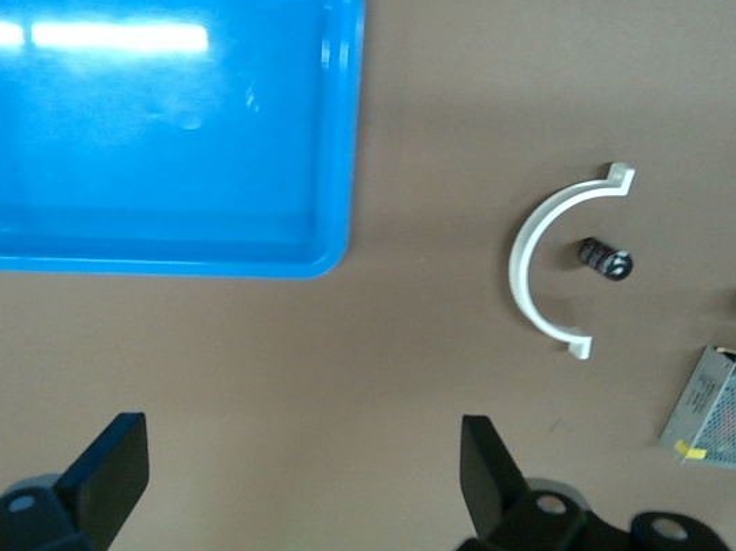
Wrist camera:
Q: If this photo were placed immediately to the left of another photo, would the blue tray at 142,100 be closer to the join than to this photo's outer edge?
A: no
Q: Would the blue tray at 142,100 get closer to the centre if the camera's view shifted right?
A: no
